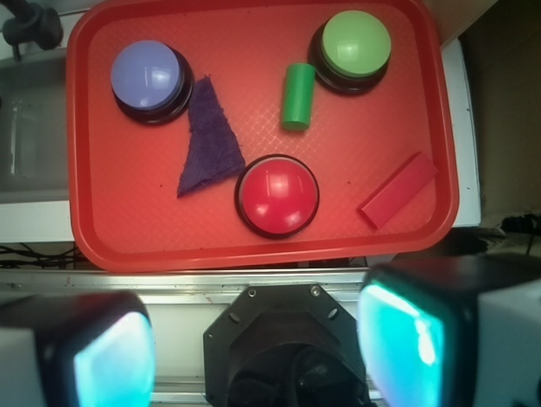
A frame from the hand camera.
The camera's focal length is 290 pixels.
please estimate depth for the spot at (500, 171)
Roughly is fine. Say it as you would aloud. three hundred three millimetres
distance from camera to the spot at (11, 72)? Roughly is fine. Say it as you would aloud. two hundred ninety-one millimetres
Report the depth value at the spot at (391, 219). Roughly is fine. Say it as you would aloud. three hundred seven millimetres
How far does the spot at (259, 53) lie from the point of view of this shot? Roughly is fine. Say it as you would aloud. three hundred five millimetres
Estimate how far from the lens the spot at (183, 332) is. Roughly is fine. Say it as you would aloud. two hundred eighty-one millimetres
How far into the scene is the spot at (530, 116), counting from the camera? Roughly is fine. Say it as you would aloud. two hundred sixty-four millimetres
What is the distance between the camera and the spot at (188, 112)? Roughly is fine. Say it as you would aloud. two hundred ninety millimetres
Based on this photo, what's the distance between the spot at (530, 116) and the spot at (183, 332)? Roughly is fine. Say it as you would aloud. four hundred nine millimetres
